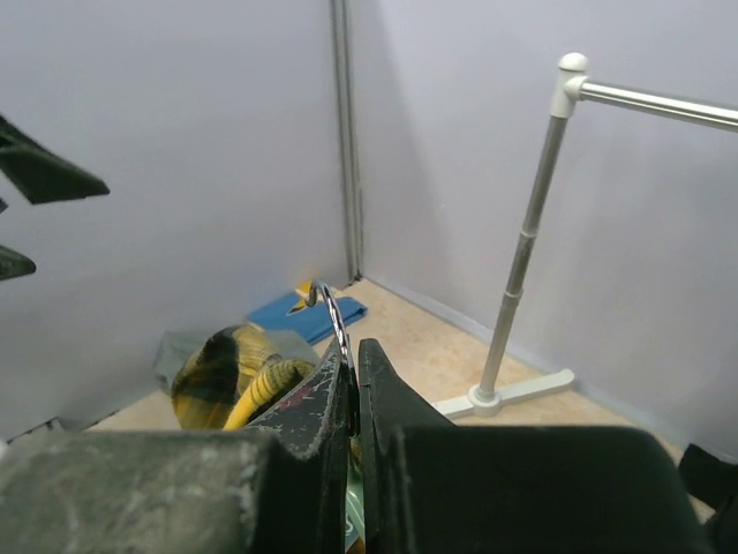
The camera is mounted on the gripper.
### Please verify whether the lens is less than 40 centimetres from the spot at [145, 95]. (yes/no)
No.

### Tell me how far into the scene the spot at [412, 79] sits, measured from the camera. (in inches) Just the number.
33.9

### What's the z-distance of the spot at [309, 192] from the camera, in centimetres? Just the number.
103.3

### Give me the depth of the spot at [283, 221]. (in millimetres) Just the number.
1011

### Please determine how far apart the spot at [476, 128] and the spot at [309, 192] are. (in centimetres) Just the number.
40.5

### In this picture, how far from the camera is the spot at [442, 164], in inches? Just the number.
35.4

